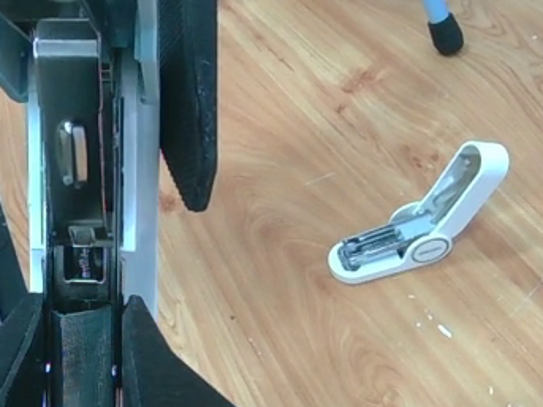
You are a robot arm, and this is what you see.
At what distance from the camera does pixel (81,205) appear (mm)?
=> 125 millimetres.
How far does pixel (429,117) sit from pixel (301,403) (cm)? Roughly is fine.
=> 22 centimetres or so.
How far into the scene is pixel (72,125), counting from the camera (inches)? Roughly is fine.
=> Estimated at 5 inches.
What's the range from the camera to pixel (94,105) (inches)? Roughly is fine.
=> I'd estimate 5 inches.
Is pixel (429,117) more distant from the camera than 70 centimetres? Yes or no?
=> no
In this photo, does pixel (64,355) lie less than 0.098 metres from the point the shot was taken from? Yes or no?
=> no
